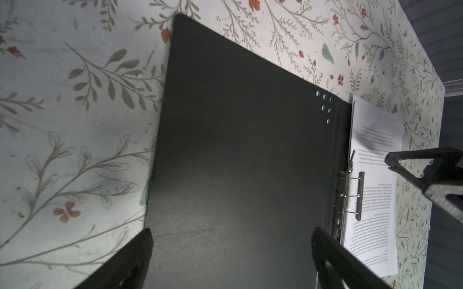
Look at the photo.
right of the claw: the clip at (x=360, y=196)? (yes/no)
Yes
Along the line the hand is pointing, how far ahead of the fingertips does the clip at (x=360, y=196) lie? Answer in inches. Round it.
6 in
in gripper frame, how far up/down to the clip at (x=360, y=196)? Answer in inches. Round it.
Down 4 in
